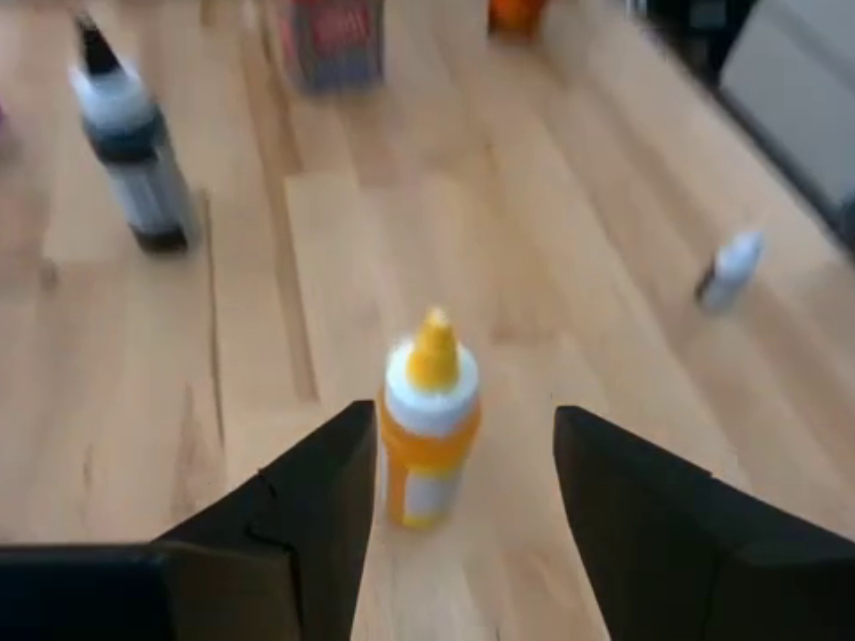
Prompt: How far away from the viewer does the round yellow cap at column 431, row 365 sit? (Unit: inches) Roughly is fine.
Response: 6 inches

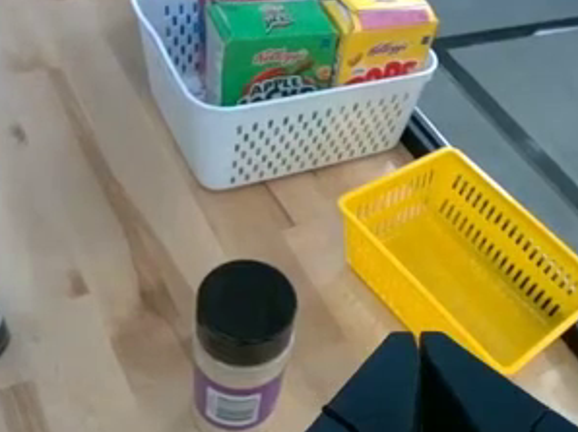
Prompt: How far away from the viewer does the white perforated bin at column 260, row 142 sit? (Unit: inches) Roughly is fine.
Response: 17 inches

